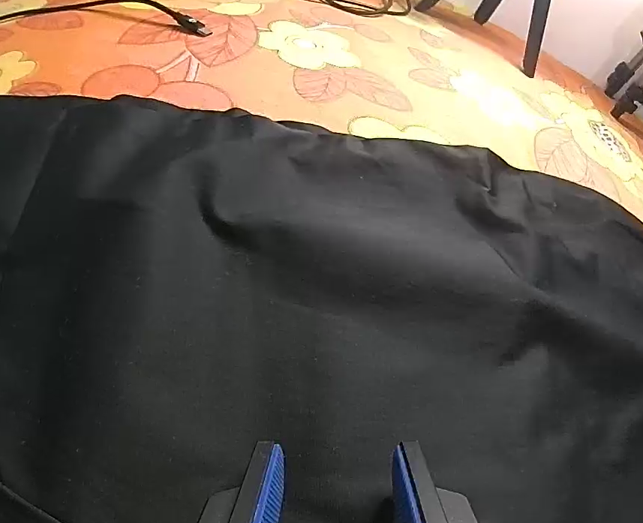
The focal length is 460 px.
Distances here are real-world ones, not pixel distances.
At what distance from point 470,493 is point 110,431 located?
10.5cm

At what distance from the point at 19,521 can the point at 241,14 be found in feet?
1.035

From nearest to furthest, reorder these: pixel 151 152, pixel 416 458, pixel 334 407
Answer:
1. pixel 416 458
2. pixel 334 407
3. pixel 151 152

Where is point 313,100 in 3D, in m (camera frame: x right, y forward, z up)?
(-0.005, 0.237, 0.086)

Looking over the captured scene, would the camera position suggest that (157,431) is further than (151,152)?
No

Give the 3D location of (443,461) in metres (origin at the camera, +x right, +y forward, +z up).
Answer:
(0.037, 0.125, -0.059)

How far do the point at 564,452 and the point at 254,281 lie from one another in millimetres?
124

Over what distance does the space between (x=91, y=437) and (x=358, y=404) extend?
7.6 centimetres

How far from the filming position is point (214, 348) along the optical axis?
0.128 m

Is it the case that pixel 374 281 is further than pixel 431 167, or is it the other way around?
pixel 431 167

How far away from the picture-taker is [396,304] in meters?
0.155

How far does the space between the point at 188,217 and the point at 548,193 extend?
0.184 m

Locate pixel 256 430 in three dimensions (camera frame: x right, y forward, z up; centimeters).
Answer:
(-1.8, 11.8, -4.5)

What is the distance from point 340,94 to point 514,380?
0.579 ft

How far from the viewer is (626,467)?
0.139m

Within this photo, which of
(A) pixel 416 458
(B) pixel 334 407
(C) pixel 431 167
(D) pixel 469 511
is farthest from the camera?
(C) pixel 431 167

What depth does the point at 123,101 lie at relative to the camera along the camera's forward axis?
0.193 metres

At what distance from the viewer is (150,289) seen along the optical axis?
0.436 feet

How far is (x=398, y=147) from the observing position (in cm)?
21.1

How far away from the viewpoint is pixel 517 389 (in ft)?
0.484

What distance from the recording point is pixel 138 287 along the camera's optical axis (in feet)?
0.435

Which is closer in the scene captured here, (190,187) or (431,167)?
(190,187)

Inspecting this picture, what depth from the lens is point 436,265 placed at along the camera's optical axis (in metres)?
0.167
